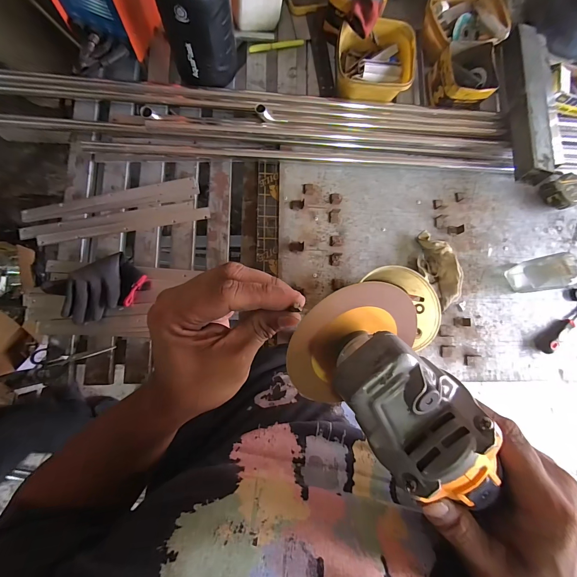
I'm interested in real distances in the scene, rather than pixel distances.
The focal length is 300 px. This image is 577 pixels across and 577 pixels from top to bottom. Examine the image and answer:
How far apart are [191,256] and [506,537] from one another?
0.634 meters

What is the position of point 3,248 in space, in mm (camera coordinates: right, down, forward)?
(-1159, -164, 1217)

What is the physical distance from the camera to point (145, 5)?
2.107 ft

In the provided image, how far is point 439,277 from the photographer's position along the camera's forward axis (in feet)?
2.191

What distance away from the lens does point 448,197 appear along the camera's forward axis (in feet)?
2.362

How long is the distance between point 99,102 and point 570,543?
3.148 feet

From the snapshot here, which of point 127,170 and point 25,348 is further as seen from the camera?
point 25,348

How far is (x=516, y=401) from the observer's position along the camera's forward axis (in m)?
1.603

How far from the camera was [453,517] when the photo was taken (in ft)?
0.624

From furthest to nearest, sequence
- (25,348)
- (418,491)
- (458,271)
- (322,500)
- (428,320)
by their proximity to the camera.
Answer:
(25,348)
(458,271)
(428,320)
(322,500)
(418,491)

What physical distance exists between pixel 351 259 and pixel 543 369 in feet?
1.695

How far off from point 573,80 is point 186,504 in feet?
3.780

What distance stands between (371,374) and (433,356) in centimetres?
58.3

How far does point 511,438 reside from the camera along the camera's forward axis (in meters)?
0.200

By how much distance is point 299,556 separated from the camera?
0.186 m

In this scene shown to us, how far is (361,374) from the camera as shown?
17.0cm

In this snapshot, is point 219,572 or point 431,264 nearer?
point 219,572

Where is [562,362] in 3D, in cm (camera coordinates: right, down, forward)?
(64.5, 17.4, 70.3)

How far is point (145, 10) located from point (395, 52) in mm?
564

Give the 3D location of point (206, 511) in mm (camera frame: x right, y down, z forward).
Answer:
(-57, 155, 207)

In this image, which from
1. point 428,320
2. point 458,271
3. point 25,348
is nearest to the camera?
point 428,320

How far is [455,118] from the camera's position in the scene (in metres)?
0.774
